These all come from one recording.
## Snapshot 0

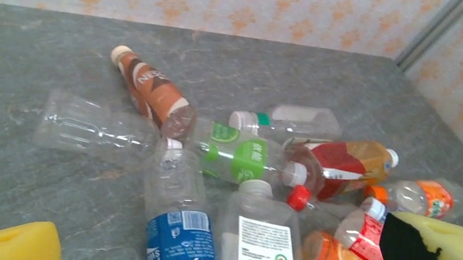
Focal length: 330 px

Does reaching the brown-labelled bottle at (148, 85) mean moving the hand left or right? left
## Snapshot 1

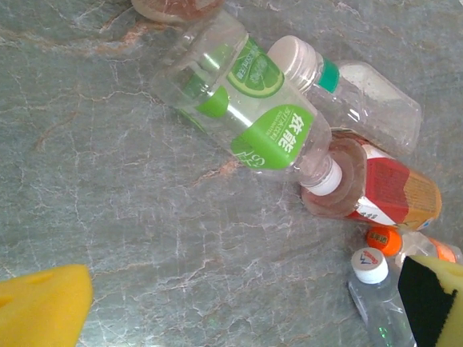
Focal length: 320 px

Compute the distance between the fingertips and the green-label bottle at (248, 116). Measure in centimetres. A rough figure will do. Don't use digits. eleven centimetres
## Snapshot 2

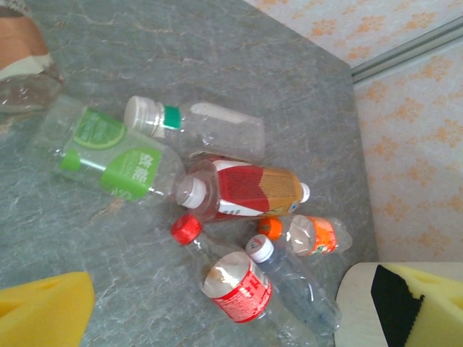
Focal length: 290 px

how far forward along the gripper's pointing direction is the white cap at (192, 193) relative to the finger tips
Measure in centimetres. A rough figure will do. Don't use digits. nineteen centimetres
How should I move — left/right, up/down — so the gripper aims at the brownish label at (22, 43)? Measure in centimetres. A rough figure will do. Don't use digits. left fifteen centimetres / up seven centimetres
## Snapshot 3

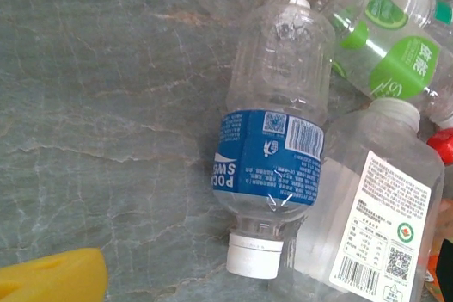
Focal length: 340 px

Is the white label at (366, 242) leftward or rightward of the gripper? right
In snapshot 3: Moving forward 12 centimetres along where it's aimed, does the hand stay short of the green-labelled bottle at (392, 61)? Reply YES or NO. YES
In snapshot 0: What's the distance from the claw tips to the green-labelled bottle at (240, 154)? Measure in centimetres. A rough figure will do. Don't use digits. thirty centimetres
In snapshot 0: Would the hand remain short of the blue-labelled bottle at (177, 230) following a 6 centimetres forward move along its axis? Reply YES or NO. YES
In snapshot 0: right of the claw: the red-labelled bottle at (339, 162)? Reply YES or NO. YES
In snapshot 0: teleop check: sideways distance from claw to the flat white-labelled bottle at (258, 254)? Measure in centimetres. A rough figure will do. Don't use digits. right four centimetres
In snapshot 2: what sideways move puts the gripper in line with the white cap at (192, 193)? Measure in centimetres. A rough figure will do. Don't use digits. left four centimetres
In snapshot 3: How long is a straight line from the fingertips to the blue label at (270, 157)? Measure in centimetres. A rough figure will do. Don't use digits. nine centimetres
